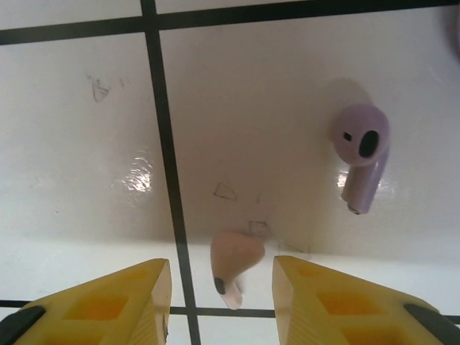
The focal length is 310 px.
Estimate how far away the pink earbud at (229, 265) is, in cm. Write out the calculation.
Physical size: about 1.9 cm
Edge pixels: (218, 292), (244, 234)
Size in pixels = sqrt((244 - 218)^2 + (292 - 234)^2) = 64 px
Distance = focal length * physical size / size in pixels = 310 * 1.9 / 64 = 9.2 cm
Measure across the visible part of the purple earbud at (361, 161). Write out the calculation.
Physical size: about 3.0 cm
Edge pixels: (361, 103), (361, 213)
Size in pixels = 213 - 103 = 110 px
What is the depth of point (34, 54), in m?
0.088
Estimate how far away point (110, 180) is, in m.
0.101
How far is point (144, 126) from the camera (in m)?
0.092
